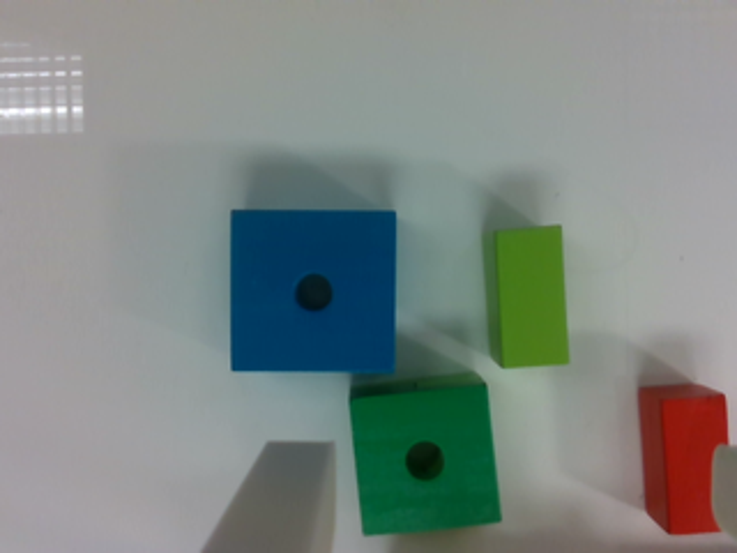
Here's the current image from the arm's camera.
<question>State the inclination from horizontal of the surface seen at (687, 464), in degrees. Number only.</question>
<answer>1</answer>
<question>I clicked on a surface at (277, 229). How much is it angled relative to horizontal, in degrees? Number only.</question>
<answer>2</answer>
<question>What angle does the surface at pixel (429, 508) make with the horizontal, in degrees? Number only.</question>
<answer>2</answer>
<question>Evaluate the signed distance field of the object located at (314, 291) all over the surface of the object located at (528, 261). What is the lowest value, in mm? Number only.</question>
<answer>43</answer>
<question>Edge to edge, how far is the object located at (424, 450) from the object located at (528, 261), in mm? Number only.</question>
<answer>11</answer>
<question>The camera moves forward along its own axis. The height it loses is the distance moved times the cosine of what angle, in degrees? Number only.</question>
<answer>3</answer>
